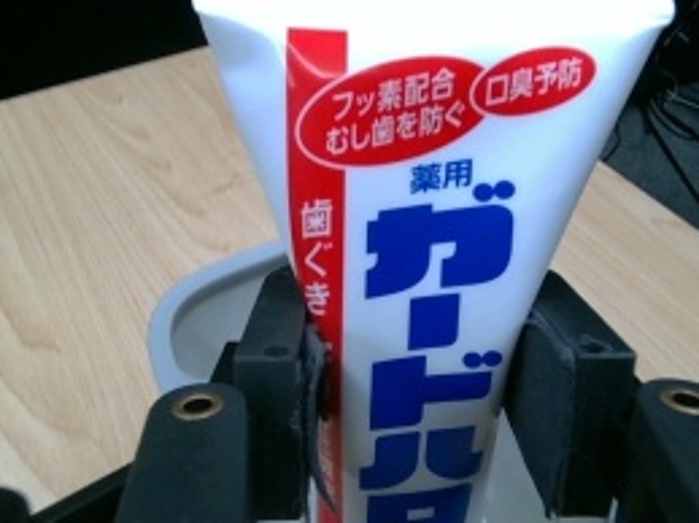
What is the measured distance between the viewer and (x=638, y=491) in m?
0.065

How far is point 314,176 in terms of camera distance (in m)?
0.067

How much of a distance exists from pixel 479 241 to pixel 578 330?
0.063 feet

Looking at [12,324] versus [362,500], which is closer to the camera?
[362,500]

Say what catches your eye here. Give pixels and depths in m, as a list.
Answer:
- toothpaste tube (422, 279): 0.075 m

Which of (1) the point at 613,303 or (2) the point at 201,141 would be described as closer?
(1) the point at 613,303

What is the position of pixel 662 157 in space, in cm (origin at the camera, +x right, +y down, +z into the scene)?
(81.6, -27.1, 150.7)

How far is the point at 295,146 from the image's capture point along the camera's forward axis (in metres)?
0.067

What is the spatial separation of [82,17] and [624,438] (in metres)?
1.096

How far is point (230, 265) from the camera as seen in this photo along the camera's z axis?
16.7 cm

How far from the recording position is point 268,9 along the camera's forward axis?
0.209ft

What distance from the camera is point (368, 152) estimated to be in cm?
6.6

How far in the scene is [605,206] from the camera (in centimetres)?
36.2

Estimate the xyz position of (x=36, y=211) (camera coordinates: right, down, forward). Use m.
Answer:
(-0.179, -0.029, 0.338)

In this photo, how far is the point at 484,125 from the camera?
6.5 cm

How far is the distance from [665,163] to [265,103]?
1.668m

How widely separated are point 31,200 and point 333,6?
13.17 inches

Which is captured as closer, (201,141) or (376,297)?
(376,297)
